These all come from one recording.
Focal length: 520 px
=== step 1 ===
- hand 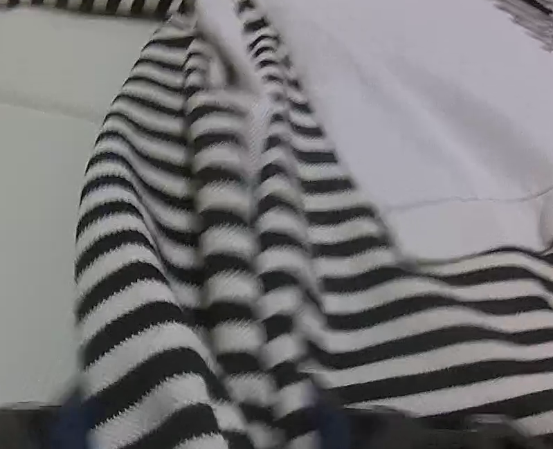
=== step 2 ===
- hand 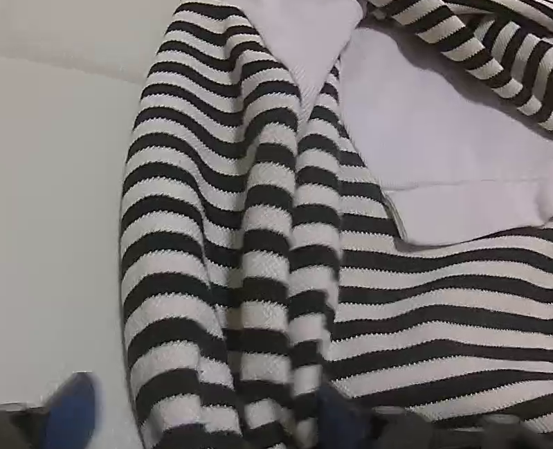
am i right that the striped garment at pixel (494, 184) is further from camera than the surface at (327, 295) Yep.
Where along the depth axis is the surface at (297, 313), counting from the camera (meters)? 0.178 m.
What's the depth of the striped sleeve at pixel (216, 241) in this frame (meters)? 0.193 m.
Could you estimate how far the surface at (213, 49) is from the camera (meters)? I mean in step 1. 0.240 m.
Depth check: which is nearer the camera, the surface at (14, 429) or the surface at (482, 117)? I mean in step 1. The surface at (14, 429).
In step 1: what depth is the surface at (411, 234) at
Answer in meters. 0.213 m.
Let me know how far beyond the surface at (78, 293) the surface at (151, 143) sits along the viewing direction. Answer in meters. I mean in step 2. 0.030 m.
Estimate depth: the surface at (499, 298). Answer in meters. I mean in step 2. 0.208 m.
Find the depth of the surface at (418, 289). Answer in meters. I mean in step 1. 0.194 m.
